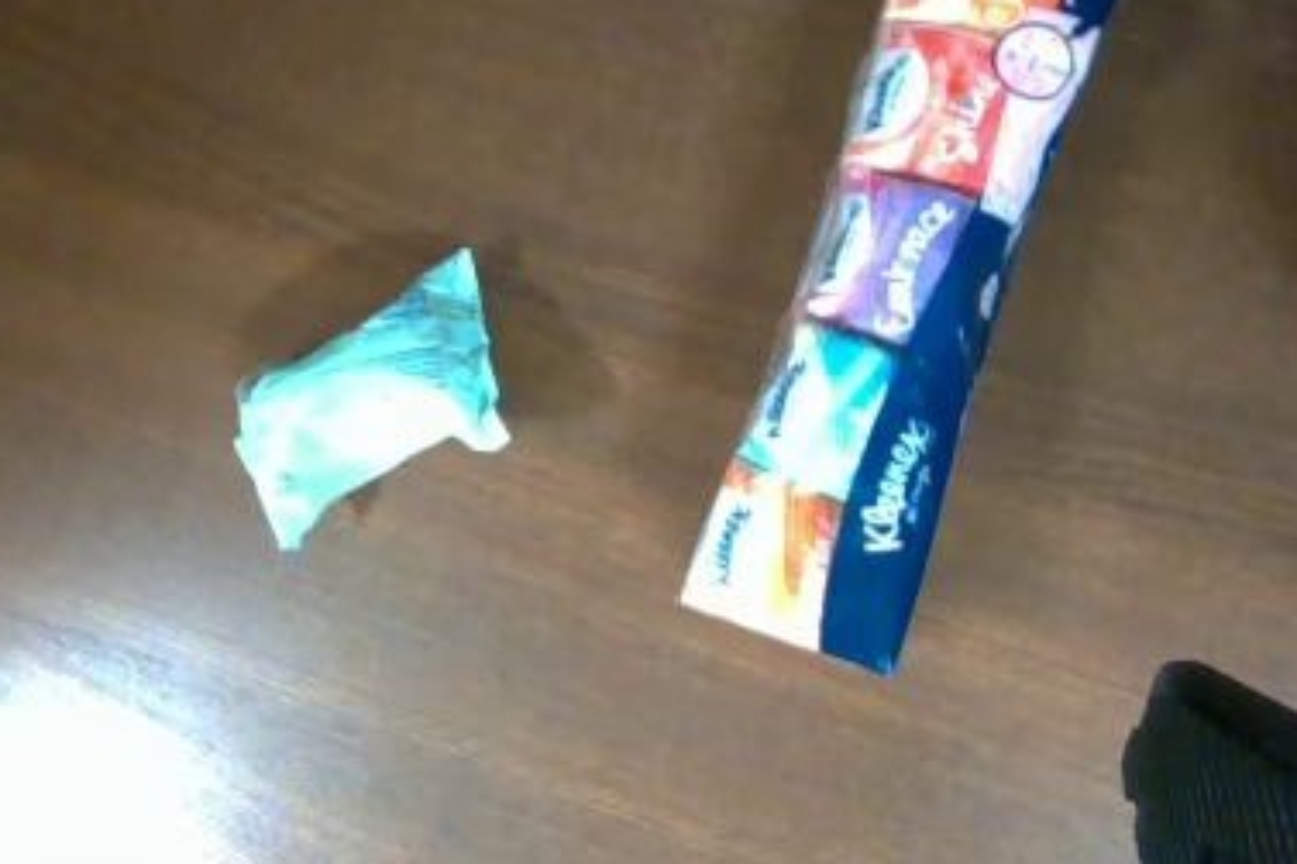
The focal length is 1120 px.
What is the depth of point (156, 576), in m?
0.480
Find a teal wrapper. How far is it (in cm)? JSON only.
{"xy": [393, 390], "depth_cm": 42.2}
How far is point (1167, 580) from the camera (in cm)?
39.7
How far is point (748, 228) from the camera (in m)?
0.443
